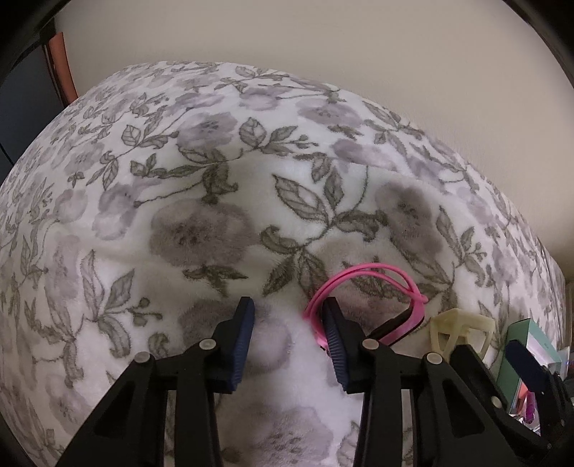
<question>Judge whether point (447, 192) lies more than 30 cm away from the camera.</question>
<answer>no</answer>
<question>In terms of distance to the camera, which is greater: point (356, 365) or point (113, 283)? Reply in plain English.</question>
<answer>The more distant is point (113, 283).</answer>
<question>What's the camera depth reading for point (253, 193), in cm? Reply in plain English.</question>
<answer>Its depth is about 15.9 cm.</answer>
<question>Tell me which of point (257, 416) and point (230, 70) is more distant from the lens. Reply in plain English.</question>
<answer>Farther: point (230, 70)</answer>
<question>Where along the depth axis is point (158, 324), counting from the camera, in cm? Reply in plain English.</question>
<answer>Around 11.3 cm.</answer>
